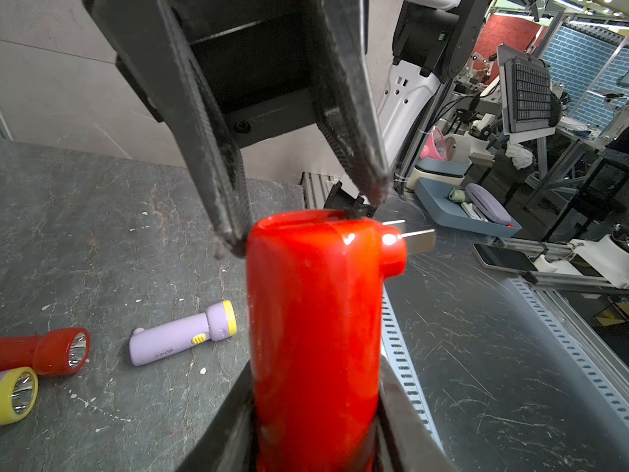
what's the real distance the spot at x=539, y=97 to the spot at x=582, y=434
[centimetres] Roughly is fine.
About 68 centimetres apart.

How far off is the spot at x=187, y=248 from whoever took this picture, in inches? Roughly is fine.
It's about 19 inches away.

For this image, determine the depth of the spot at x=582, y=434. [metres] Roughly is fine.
0.39 metres.

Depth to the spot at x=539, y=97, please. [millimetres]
It's about 651 millimetres away.

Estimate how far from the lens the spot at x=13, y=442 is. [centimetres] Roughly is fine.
Somewhere near 26 centimetres.

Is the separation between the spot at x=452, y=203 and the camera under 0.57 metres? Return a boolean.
false

